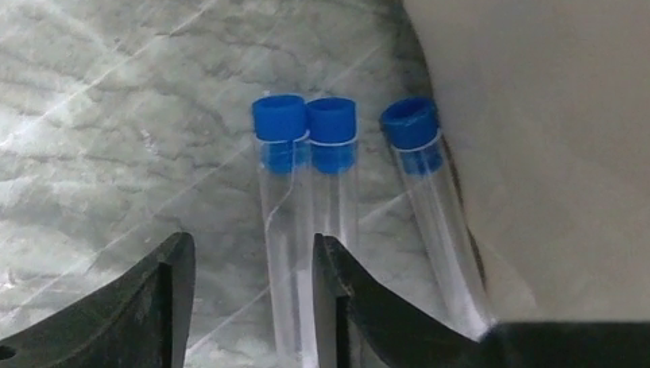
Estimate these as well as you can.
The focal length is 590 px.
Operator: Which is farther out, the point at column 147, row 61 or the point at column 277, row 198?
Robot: I think the point at column 277, row 198.
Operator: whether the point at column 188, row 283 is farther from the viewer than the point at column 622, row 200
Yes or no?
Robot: Yes
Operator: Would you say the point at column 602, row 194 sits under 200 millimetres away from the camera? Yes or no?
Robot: Yes
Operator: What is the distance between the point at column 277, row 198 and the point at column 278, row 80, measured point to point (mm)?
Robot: roughly 31 millimetres
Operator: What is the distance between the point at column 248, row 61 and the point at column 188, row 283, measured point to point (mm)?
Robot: My estimate is 58 millimetres.
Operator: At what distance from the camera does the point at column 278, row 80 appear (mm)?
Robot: 144 millimetres.
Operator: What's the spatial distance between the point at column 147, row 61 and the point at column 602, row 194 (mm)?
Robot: 96 millimetres
